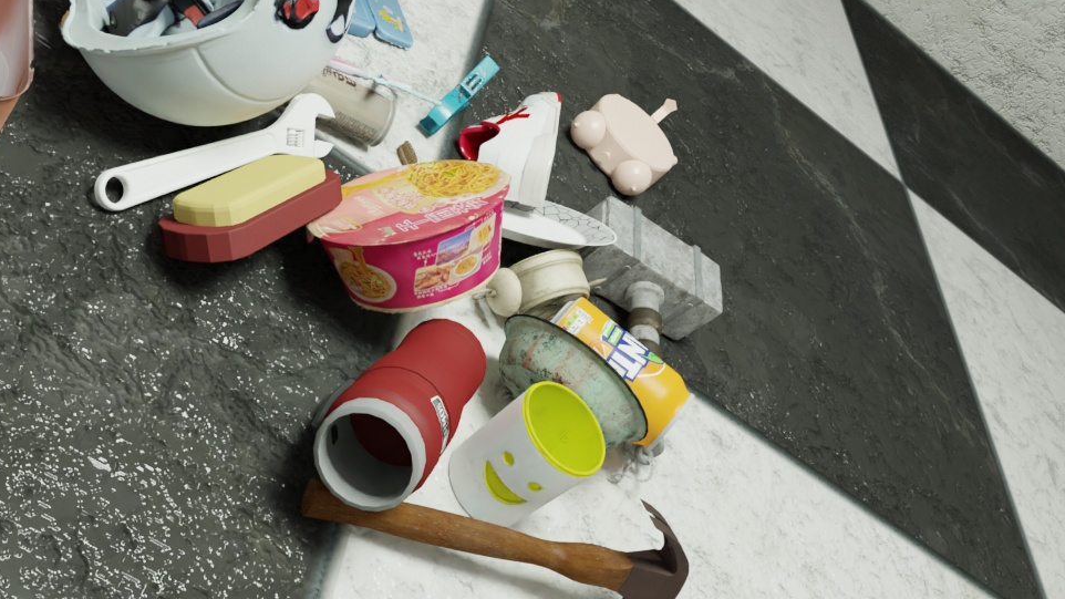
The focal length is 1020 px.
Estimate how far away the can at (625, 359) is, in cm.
95.1
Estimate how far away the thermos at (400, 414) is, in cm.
77.8
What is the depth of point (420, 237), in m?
0.844
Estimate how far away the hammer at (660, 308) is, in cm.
106.8
